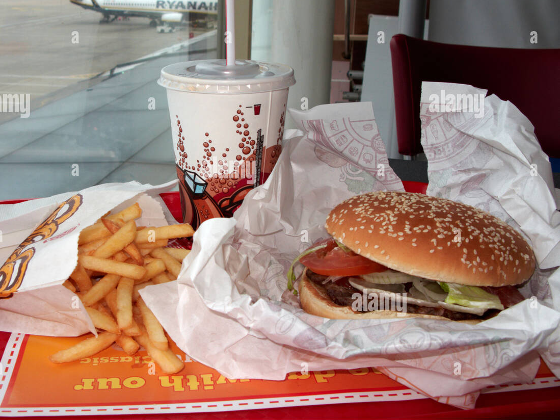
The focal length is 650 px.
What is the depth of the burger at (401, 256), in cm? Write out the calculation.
Endpoints: (294, 261), (536, 267)
Physical span ≈ 14.0 cm
Apparent span = √((536 − 294)² + (267 − 261)²) = 242 px
Depth = focal length × physical span / apparent span = 650 × 14.0 / 242 = 37.6 cm
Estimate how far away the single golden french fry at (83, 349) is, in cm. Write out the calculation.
Endpoints: (54, 362), (116, 334)
Physical span ≈ 3.4 cm
Apparent span = √((116 − 54)² + (362 − 334)²) = 68 px
Depth = focal length × physical span / apparent span = 650 × 3.4 / 68 = 32.5 cm
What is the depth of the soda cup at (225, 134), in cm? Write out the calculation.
Endpoints: (196, 61), (196, 229)
Physical span ≈ 11.2 cm
Apparent span = 229 − 61 = 168 px
Depth = focal length × physical span / apparent span = 650 × 11.2 / 168 = 43.3 cm
